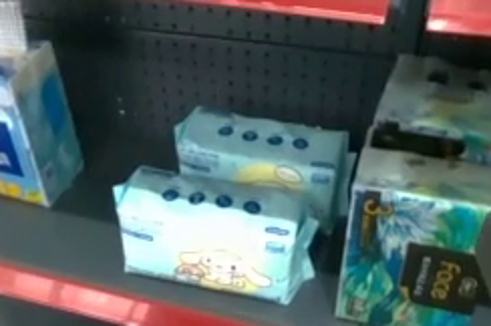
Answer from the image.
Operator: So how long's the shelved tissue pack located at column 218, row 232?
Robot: approximately 20.4 centimetres
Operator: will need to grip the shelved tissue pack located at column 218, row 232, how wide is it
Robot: approximately 11.7 centimetres
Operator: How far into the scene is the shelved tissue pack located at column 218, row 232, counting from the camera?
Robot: approximately 68.9 centimetres
